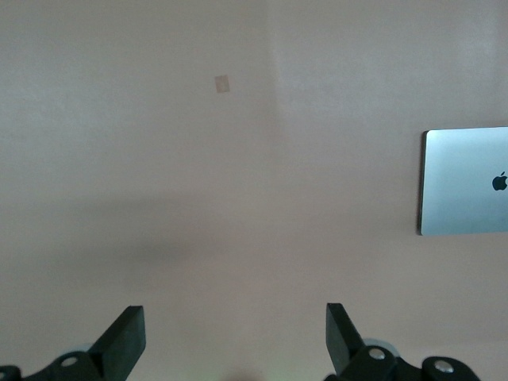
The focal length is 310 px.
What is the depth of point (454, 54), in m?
0.559
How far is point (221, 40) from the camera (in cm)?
54.0
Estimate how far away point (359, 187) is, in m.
0.600
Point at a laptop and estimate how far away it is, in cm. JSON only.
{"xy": [464, 164], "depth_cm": 59.4}
